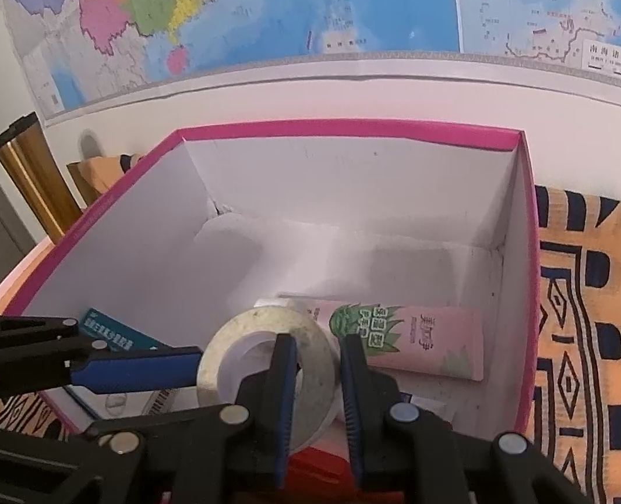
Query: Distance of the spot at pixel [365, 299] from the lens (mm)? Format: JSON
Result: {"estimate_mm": 252}
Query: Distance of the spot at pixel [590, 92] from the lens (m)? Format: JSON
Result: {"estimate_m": 0.165}
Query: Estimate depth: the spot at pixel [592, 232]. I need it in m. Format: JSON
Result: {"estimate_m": 0.198}
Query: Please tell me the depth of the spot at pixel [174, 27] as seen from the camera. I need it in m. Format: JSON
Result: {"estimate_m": 0.287}
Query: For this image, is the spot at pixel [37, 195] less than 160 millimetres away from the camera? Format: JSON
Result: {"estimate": false}
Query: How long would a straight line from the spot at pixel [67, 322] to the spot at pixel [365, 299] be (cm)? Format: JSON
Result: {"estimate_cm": 19.1}
